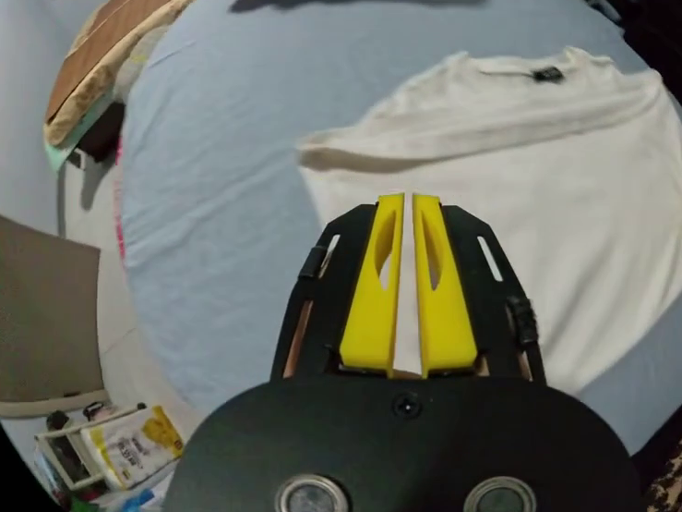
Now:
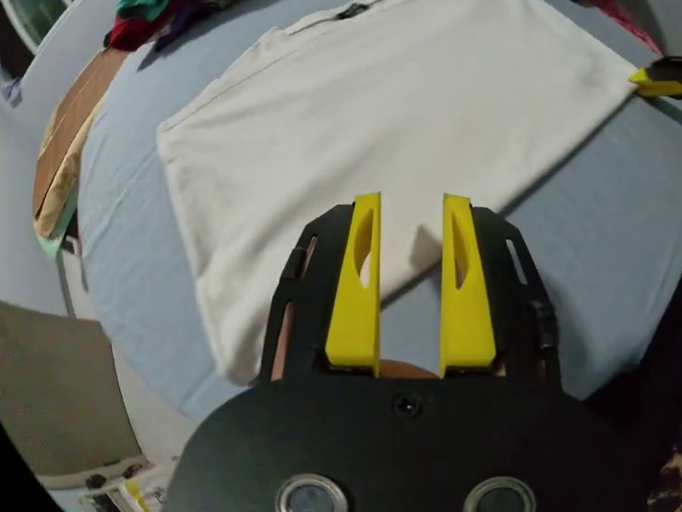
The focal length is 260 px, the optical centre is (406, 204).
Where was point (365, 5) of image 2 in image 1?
[560, 72]
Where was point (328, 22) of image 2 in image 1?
[525, 78]
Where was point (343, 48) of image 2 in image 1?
[552, 133]
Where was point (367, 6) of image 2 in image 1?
[562, 75]
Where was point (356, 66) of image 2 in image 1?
[567, 167]
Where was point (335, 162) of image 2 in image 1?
[552, 287]
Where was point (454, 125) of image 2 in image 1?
[629, 266]
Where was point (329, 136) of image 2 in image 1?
[549, 255]
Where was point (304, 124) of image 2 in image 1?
[524, 230]
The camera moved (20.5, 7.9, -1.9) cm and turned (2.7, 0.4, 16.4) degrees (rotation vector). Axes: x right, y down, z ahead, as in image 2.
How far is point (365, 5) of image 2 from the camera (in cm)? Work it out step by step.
In image 1: (560, 72)
Lens distortion: too large to triangulate
Depth by eye ≈ 31.4 cm
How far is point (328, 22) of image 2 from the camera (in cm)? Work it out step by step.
In image 1: (525, 78)
Lens distortion: too large to triangulate
Depth by eye ≈ 30.3 cm
